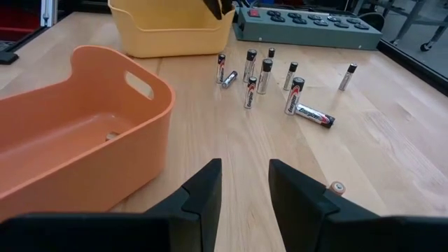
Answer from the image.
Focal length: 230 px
[request] how far is the loose cylindrical batteries at (266, 74) in front of gripper along the direction its pointing
I need it in cm. Just the number.
[reply] 22.8
[request] which direction should the robot hand go, and how much, to face the loose cylindrical batteries at (266, 74) straight on
I need it in cm. Just the number. Positive means right and down.
[reply] [4.6, -1.4]
